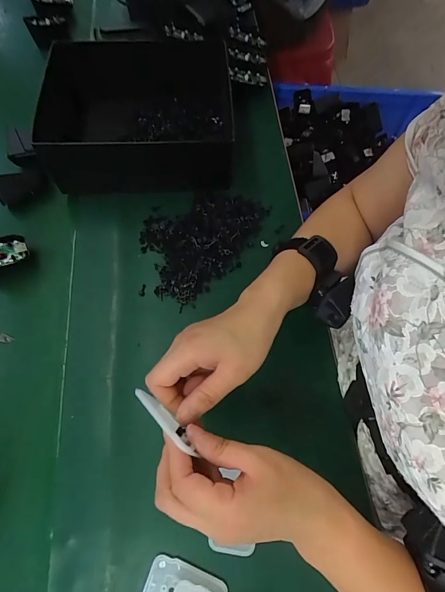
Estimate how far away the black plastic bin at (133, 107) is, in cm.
46.7
